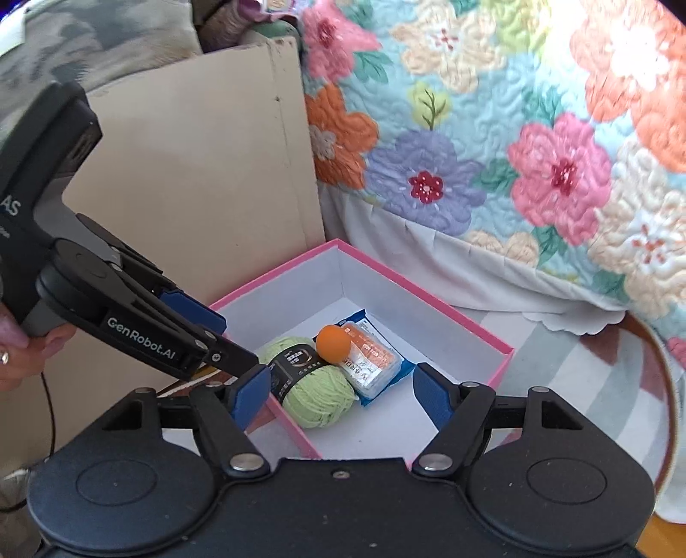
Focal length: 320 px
The z-distance from the camera to point x=527, y=98 is 286 mm.
Seen from the camera, point x=410, y=444 lies at a depth of 328 mm.
The range from the camera to point x=439, y=445 is 60 mm.
The depth of point x=318, y=23 exceeds that of point x=191, y=117 by 56 mm.
Measured from the camera, point x=412, y=310 is 388 mm away.
In this image, the depth of point x=567, y=414 is roughly 65 mm.
